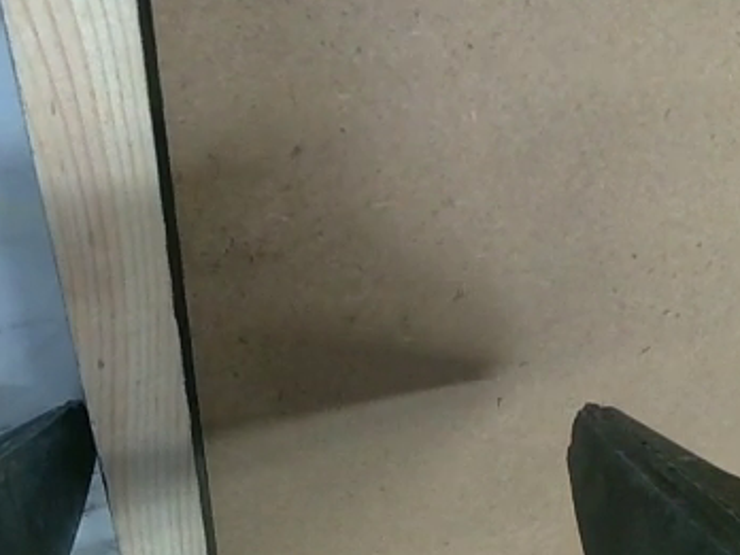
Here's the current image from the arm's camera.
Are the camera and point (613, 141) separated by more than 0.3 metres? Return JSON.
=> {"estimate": false}
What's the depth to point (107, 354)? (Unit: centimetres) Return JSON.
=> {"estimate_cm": 12.9}
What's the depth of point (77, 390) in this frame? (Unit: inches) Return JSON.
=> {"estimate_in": 5.8}
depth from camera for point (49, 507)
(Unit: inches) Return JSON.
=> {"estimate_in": 5.0}
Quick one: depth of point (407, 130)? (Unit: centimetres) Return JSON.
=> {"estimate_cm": 13.9}
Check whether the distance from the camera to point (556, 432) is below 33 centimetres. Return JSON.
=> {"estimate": true}
